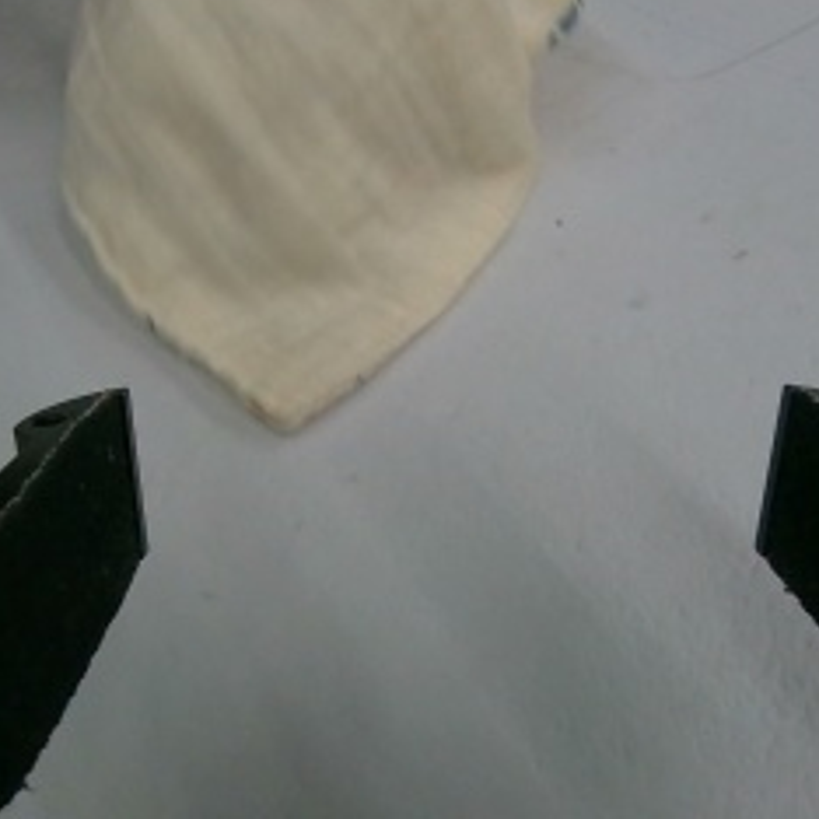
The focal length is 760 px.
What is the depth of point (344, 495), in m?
0.147
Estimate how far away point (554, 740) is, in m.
0.119
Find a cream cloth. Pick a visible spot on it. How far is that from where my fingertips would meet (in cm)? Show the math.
Where the fingertips would meet: pixel (430, 442), depth ~ 11.2 cm
Cream cloth: pixel (302, 162), depth ~ 17.3 cm
Forward = object depth - fingertip depth = 17.3 - 11.2 = 6.1 cm
Right of the fingertips ~ -2.4 cm
Down from the fingertips ~ -6.0 cm
Straight-line distance = sqrt(forward**2 + right**2 + down**2) = sqrt(6.1**2 + (-2.4)**2 + (-6.0)**2) = 8.9 cm
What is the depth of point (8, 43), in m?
0.256
